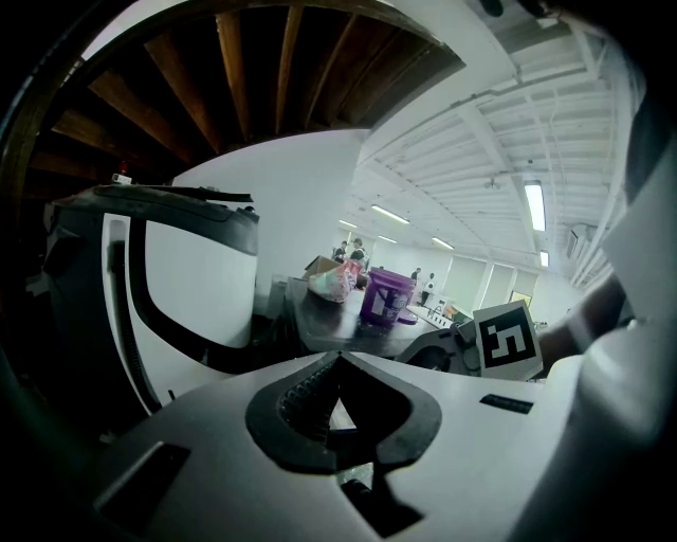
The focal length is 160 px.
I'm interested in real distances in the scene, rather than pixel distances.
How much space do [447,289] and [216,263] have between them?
20.084 ft

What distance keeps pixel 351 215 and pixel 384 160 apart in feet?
8.297

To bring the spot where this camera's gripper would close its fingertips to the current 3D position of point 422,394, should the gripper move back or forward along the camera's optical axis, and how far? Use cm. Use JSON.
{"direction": "back", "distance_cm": 5.8}

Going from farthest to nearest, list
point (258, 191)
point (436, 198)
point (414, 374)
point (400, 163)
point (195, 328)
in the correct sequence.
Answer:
point (436, 198)
point (400, 163)
point (258, 191)
point (195, 328)
point (414, 374)

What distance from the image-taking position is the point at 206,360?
12.44 inches

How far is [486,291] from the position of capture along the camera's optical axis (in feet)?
12.308

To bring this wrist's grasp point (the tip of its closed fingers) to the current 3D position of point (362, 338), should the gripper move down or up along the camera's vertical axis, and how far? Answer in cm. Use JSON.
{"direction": "down", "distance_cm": 10.7}

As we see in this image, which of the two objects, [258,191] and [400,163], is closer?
[258,191]

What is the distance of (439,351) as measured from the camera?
18.4cm

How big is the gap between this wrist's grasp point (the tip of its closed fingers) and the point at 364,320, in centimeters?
40.8

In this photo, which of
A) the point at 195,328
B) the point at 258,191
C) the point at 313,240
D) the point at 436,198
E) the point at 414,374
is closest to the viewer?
the point at 414,374

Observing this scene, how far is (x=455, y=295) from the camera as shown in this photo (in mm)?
4587

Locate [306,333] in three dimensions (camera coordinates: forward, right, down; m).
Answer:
(0.325, -0.066, 0.129)

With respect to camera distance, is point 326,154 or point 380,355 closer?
point 380,355

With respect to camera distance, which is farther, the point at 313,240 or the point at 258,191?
the point at 313,240

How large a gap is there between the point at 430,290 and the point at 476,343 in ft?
18.984

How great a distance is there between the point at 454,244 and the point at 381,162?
392.8cm

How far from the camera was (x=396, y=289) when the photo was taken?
47.5 centimetres

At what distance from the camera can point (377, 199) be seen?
3.705m

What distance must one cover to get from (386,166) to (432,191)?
3.310 feet

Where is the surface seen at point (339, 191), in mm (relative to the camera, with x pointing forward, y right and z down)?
(1638, 21, -904)

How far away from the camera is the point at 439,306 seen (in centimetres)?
474.1

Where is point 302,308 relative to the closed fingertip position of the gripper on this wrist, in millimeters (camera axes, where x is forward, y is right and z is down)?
(336, -108, 47)

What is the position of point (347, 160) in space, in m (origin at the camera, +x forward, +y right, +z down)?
(1.567, 0.116, -1.264)

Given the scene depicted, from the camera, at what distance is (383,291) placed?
1.596ft

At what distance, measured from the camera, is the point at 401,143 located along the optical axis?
1640 millimetres

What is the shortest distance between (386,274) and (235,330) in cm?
47.4
